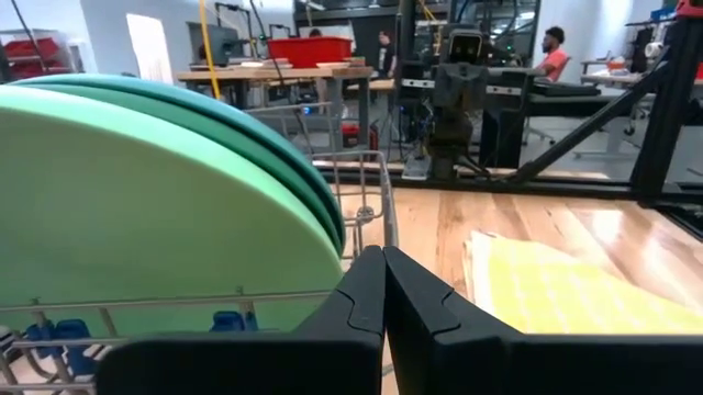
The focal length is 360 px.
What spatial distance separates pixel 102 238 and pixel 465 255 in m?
0.411

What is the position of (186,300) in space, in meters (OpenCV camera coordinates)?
(-0.096, 0.057, 0.202)

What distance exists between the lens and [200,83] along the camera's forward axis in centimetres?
266.1

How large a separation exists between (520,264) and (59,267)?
431 mm

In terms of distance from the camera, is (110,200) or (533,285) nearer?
(110,200)

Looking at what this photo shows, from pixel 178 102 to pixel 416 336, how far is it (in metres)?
0.152

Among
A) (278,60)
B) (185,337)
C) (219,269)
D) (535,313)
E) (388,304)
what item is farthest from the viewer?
(278,60)

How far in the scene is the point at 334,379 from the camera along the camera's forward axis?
0.117 feet

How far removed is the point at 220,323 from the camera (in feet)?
0.702

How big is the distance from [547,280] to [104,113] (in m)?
0.427

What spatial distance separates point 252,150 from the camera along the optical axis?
170 mm

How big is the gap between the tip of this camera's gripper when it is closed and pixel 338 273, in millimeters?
88

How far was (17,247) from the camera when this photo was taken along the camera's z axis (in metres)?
0.175

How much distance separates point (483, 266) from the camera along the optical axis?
432 millimetres

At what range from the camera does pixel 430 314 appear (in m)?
0.065

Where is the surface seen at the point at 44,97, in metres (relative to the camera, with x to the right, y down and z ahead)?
(-0.100, -0.034, 0.114)

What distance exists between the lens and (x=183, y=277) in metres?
0.196

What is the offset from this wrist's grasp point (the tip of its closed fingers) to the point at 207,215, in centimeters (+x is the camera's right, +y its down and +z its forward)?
(-7.7, -1.3, 5.2)

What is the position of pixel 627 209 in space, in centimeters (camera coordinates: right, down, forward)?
(47.3, 1.4, 60.9)

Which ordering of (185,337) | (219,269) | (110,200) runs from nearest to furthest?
(185,337)
(110,200)
(219,269)

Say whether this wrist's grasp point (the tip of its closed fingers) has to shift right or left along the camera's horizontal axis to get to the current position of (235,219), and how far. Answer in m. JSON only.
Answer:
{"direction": "left", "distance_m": 0.064}

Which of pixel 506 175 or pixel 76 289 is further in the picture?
pixel 506 175

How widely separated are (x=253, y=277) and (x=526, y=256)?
1.204 feet

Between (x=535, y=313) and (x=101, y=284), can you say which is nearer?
(x=101, y=284)

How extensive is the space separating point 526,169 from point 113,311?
2.295 ft

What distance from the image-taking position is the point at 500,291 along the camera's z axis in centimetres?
38.8

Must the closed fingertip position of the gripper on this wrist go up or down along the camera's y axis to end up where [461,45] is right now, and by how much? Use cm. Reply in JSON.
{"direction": "up", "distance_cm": 25.5}
